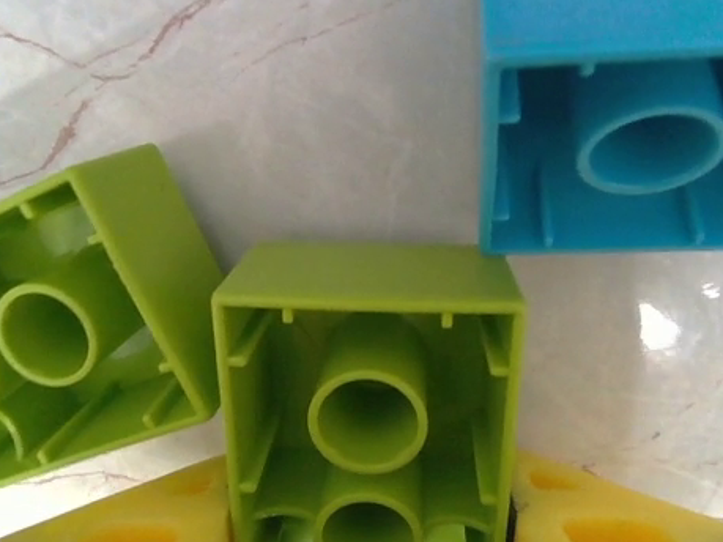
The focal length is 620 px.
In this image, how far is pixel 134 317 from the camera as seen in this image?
3.11 inches

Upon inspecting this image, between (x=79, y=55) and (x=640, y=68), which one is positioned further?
(x=79, y=55)

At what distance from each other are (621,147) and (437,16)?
0.028 metres

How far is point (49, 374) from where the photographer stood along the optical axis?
0.074 m

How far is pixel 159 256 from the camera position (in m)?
0.072

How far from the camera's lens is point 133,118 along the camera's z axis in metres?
0.084

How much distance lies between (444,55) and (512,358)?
3.8cm

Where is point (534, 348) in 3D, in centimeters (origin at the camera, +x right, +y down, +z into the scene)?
(2.4, 1.1, 8.6)

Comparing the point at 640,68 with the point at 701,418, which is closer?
the point at 640,68

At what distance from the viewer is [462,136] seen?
0.256ft

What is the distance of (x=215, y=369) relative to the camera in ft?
0.247

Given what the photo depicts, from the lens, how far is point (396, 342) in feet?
0.234

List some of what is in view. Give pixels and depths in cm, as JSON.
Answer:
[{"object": "lime green lego", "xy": [367, 407], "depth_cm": 7.7}, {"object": "blue lego", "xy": [665, 106], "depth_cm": 5.2}]

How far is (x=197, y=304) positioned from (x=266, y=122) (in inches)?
1.00

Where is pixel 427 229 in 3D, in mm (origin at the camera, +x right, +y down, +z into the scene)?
(9, -6, 83)

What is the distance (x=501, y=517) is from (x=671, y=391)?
3.3 centimetres

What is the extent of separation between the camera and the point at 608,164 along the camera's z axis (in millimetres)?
61

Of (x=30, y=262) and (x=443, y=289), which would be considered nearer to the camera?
(x=443, y=289)
